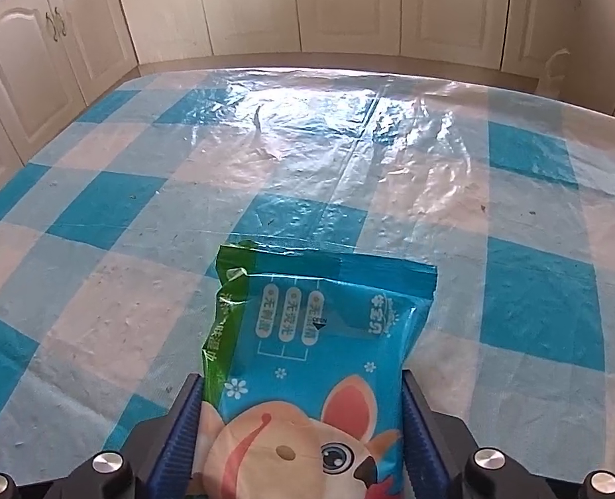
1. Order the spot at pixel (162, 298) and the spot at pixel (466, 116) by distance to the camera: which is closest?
spot at pixel (162, 298)
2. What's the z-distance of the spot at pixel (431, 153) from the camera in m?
0.216
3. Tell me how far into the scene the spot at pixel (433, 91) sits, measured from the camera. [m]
0.268
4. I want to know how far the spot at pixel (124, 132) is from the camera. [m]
0.266
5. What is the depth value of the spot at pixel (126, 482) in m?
0.067
